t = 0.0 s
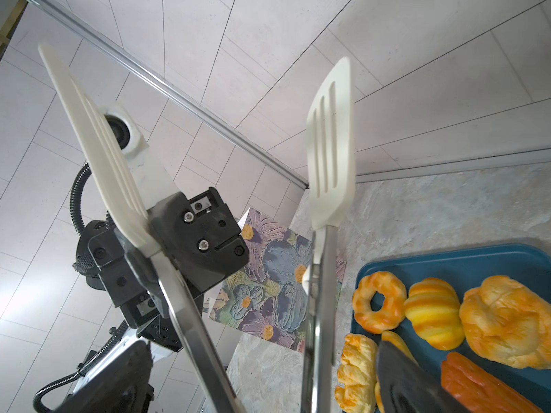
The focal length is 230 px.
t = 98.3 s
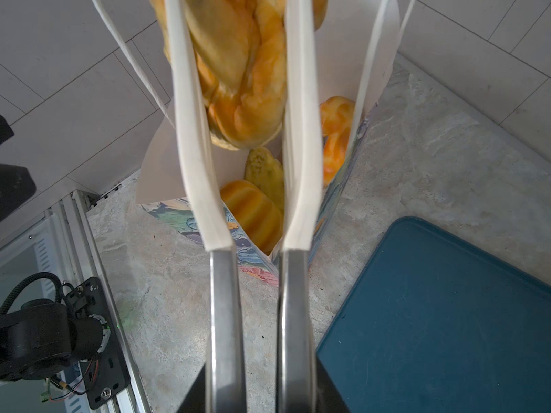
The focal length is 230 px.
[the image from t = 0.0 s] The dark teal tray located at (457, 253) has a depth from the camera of 37.5 centimetres.
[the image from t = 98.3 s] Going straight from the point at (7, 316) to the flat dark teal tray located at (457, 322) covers 59.2 centimetres.
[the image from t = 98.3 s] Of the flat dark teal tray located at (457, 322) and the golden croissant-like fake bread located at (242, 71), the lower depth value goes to the golden croissant-like fake bread.
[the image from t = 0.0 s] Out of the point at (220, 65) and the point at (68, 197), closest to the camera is the point at (220, 65).
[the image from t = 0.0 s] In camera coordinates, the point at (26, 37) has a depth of 60.7 centimetres.
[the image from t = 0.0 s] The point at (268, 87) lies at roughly 53.9 centimetres from the camera.
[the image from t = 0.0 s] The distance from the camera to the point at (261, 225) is 46.1 centimetres.
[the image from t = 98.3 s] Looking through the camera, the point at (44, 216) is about 49.3 centimetres away.
